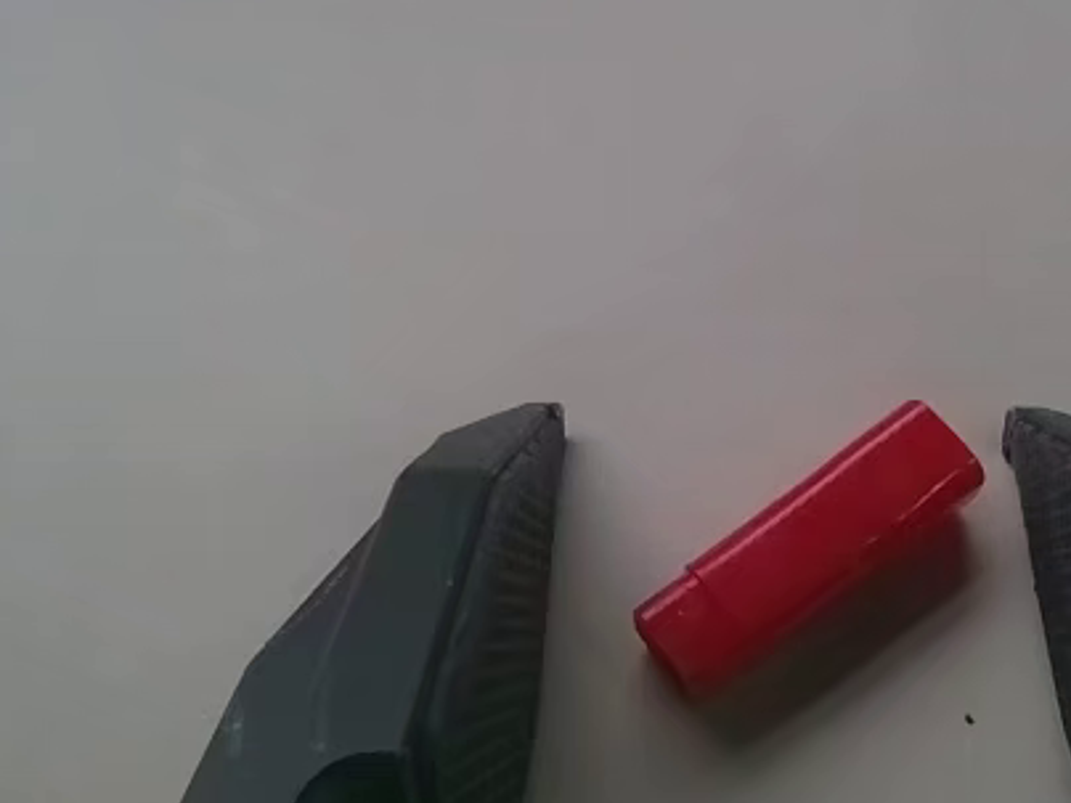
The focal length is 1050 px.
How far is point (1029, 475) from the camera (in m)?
0.096
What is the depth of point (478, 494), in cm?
7.4
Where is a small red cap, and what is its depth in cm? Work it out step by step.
Pixel: (809, 541)
Edges: (663, 662), (959, 438)
Span in pixels = √((959 - 663)² + (662 - 438)²) = 371 px
Physical span ≈ 3.2 cm
Distance = focal length × physical span / span in pixels = 1050 × 3.2 / 371 = 9.1 cm
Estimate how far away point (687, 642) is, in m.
0.086
